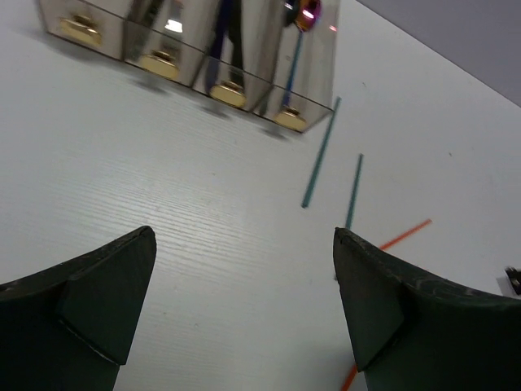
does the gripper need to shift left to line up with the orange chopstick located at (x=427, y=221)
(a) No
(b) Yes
(a) No
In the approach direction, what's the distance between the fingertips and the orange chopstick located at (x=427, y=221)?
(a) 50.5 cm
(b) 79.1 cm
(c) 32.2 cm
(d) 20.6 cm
(d) 20.6 cm
